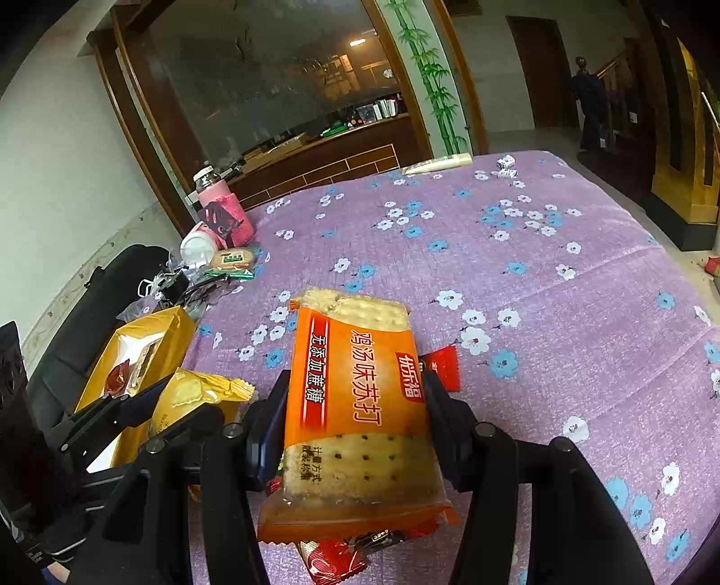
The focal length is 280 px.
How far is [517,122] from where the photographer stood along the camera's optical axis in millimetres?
2988

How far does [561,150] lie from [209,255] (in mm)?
3441

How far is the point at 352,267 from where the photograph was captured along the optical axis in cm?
32.4

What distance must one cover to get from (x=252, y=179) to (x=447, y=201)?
1.07 meters

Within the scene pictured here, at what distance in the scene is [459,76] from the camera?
30.45 inches

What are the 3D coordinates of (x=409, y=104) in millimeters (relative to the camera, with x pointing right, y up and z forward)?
(197, 775, 862)

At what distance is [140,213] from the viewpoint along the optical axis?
1.32 m

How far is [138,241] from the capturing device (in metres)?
1.30

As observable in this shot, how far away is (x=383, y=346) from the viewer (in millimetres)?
123

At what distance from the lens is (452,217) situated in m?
0.33

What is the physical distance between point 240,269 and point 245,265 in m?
0.01

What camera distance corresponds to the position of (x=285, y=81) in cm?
96.9

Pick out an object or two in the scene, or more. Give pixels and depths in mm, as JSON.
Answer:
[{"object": "orange soda cracker pack", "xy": [360, 405], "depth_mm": 97}]

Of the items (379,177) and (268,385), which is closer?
(268,385)

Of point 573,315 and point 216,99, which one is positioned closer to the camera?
point 573,315

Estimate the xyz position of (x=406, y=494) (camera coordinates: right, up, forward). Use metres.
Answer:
(0.016, -0.063, 0.075)

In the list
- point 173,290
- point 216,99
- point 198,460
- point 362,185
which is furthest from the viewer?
point 216,99

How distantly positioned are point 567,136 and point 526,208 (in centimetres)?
397.8
